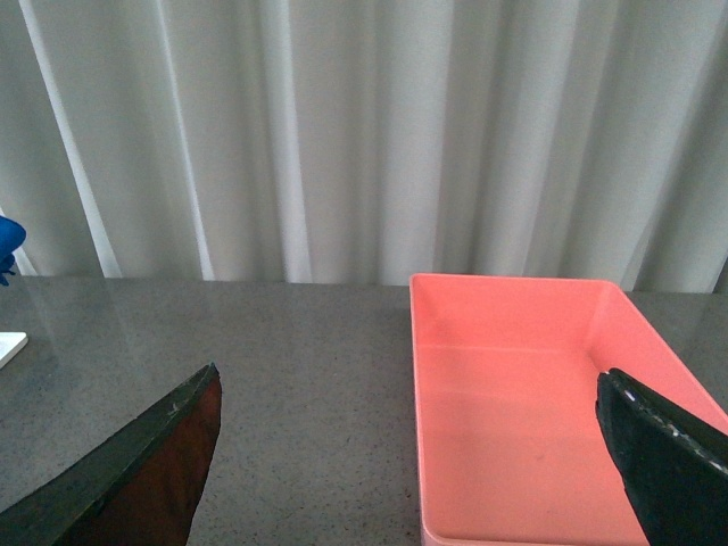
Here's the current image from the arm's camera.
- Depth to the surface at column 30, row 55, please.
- 59.4 cm
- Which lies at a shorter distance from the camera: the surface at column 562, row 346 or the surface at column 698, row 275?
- The surface at column 562, row 346
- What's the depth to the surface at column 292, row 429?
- 47.3 cm
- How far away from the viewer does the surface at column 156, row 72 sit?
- 60.6 cm
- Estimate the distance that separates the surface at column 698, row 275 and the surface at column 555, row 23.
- 47.3 cm
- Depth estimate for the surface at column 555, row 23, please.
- 52.7 cm
